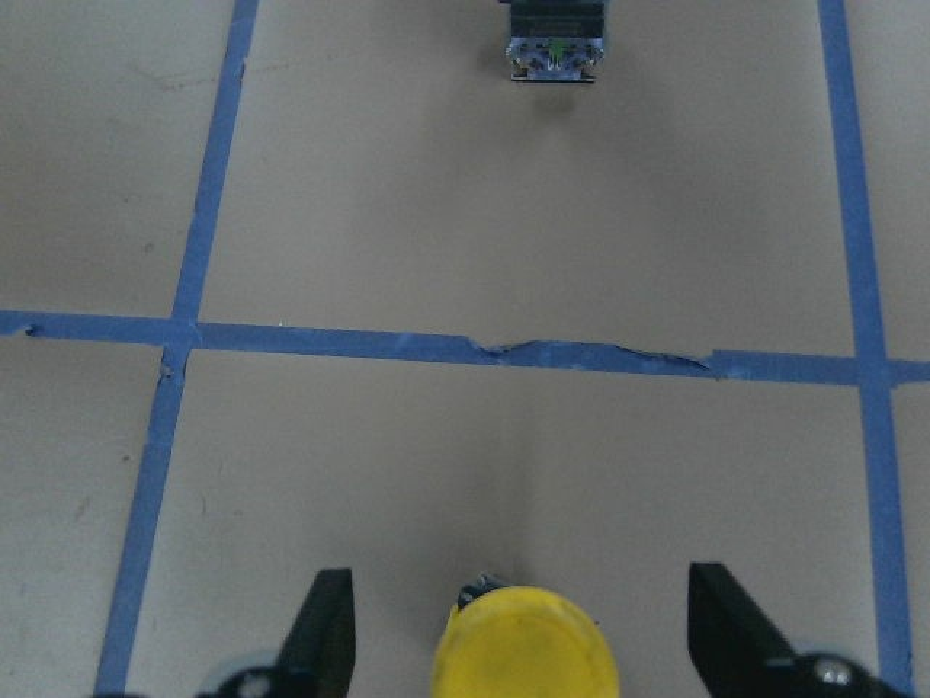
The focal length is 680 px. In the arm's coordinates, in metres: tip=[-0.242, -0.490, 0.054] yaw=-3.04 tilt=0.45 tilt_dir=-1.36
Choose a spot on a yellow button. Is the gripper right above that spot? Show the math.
Yellow button: pixel (522, 665)
Spot straight below the gripper: (518, 594)
Error right in the picture ≈ 0.000 m
Error up in the picture ≈ -0.017 m
Picture right, in the arm's axes = (cos(yaw), sin(yaw)) = (cos(-3.04), sin(-3.04)) = (-0.995, -0.101)
Picture up, in the arm's axes = (-sin(yaw), cos(yaw)) = (0.101, -0.995)
Move = error right × picture right + error up × picture up = 0.000 × (-0.995, -0.101) + (-0.017) × (0.101, -0.995) = (-0.002, 0.017) m
New position = tip + move = (-0.242, -0.490) + (-0.002, 0.017) = (-0.244, -0.473) m
Length of the move = √((-0.002)² + 0.017²) = 0.017 m
Lined up (within 0.02 m)? 0.017 < 0.02, so yes
